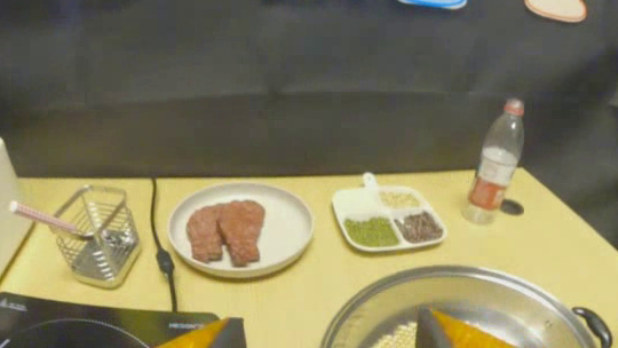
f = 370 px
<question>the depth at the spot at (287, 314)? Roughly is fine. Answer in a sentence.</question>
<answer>Relative to the camera, the spot at (287, 314) sits at a depth of 424mm.</answer>
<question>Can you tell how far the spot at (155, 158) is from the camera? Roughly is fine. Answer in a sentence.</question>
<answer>The camera sees the spot at (155, 158) at a depth of 651mm.</answer>
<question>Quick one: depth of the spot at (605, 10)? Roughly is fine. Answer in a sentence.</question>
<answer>The range from the camera to the spot at (605, 10) is 569mm.</answer>
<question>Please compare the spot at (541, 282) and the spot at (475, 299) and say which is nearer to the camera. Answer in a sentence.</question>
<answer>Of the two, the spot at (541, 282) and the spot at (475, 299), the one nearest the camera is the spot at (475, 299).</answer>
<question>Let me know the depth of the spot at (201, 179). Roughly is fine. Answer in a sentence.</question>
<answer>The z-distance from the camera to the spot at (201, 179) is 686mm.</answer>
